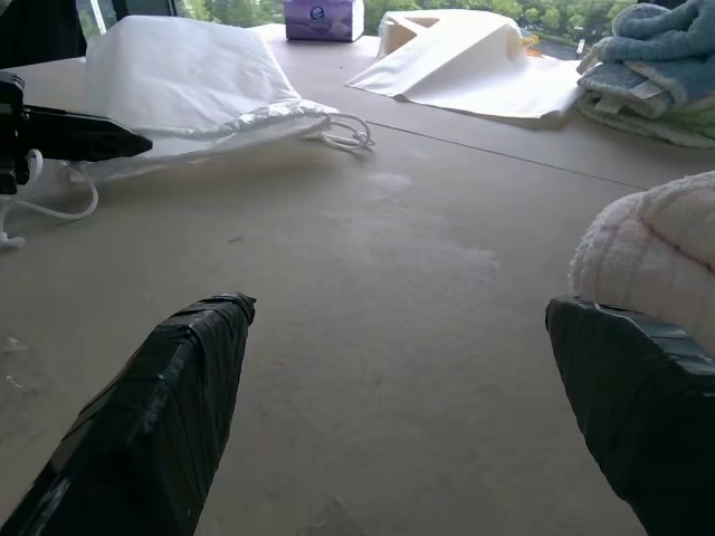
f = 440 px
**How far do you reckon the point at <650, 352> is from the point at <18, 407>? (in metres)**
0.201

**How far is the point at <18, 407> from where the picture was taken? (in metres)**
0.163

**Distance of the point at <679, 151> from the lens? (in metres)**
0.346

